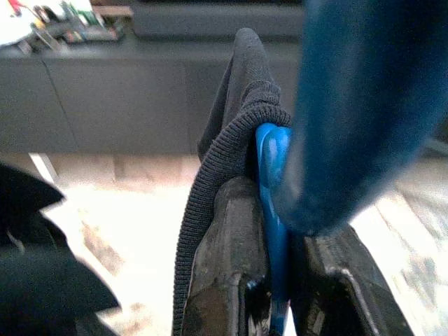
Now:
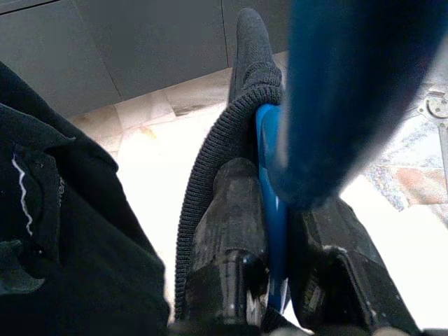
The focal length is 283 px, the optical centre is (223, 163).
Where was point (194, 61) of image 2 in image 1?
hidden
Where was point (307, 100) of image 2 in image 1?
on the gripper
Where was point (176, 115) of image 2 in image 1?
hidden
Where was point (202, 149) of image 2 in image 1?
moved
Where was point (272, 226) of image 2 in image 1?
on the gripper
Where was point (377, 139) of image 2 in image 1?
on the gripper
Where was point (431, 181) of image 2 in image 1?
out of view
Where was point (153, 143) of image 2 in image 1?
hidden
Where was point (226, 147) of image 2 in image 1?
moved
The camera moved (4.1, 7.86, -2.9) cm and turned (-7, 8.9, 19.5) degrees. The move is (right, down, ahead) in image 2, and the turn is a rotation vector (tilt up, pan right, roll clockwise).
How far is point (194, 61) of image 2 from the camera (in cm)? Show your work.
Match in image 1: hidden, so can't triangulate
Estimated depth: about 92.1 cm
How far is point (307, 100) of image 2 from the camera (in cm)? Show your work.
Match in image 1: it moves with the camera, so can't triangulate
Estimated depth: about 6.2 cm
